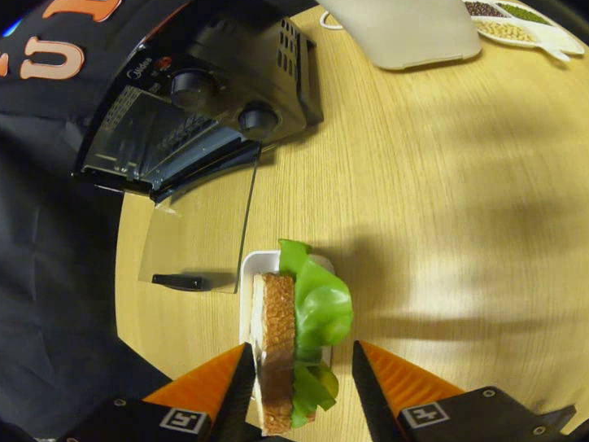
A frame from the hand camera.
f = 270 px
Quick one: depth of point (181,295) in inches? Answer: Roughly 14.1 inches
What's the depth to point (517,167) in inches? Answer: Roughly 5.9 inches
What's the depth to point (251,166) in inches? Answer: Roughly 12.3 inches
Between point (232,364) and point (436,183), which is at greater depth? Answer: Point (436,183)
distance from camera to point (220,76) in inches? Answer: Roughly 6.6 inches
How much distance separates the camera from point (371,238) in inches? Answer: Roughly 8.4 inches
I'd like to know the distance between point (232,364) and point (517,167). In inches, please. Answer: Roughly 9.8 inches
